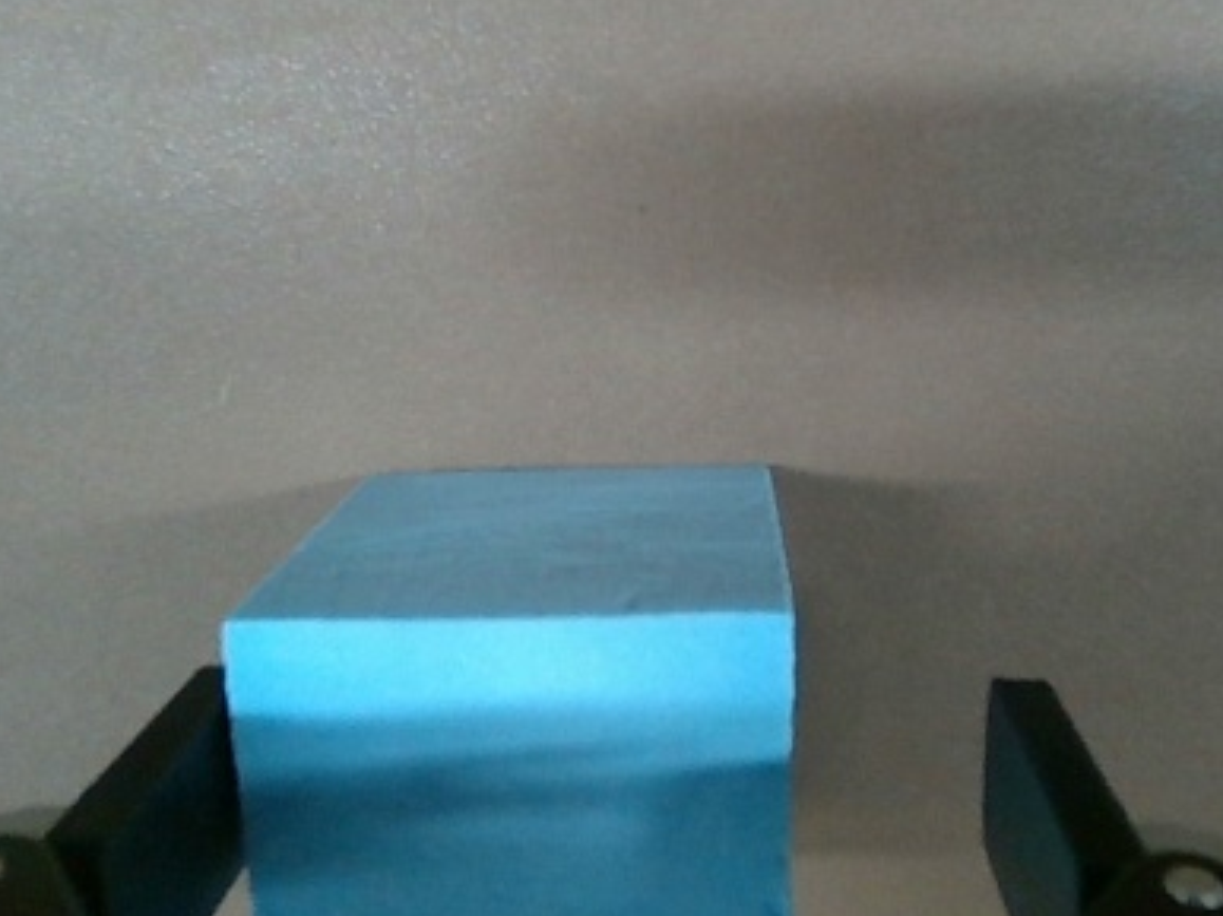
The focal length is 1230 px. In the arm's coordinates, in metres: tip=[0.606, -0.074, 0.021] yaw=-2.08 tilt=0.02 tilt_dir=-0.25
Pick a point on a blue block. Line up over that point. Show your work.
Blue block: pixel (514, 683)
Where the gripper would land: (626, 750)
Offset right in the image ≈ -0.007 m
Offset up in the image ≈ 0.026 m
Image right, in the arm's axes = (cos(yaw), sin(yaw)) = (cos(-2.08), sin(-2.08)) = (-0.487, -0.873)
Image up, in the arm's axes = (-sin(yaw), cos(yaw)) = (0.873, -0.487)
Move = offset right × image right + offset up × image up = -0.007 × (-0.487, -0.873) + 0.026 × (0.873, -0.487) = (0.026, -0.007) m
New position = tip + move = (0.606, -0.074) + (0.026, -0.007) = (0.632, -0.081) m
Length of the move = √(0.026² + (-0.007)²) = 0.027 m
Already lined up (within 0.02 m)? 0.027 ≥ 0.02, so no
